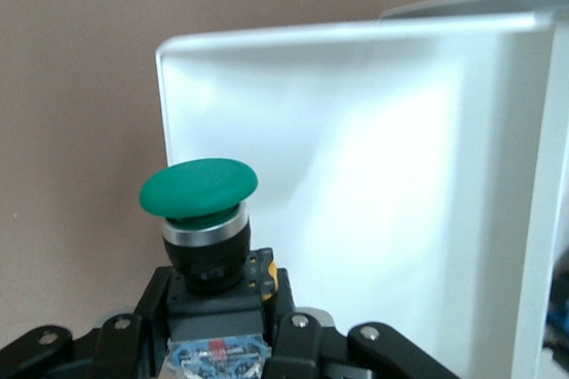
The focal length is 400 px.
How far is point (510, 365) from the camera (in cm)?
26.3
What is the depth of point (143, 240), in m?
0.30
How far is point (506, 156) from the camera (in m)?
0.23
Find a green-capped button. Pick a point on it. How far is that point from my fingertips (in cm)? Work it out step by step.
Where the fingertips would meet: at (220, 288), depth: about 16.4 cm
Green-capped button: at (195, 188), depth: about 12.8 cm
Forward = object depth - fingertip depth = 12.8 - 16.4 = -3.6 cm
Right of the fingertips: about -0.6 cm
Down from the fingertips: about -4.5 cm
Distance = sqrt(forward^2 + right^2 + down^2) = sqrt((-3.6)^2 + (-0.6)^2 + (-4.5)^2) = 5.8 cm
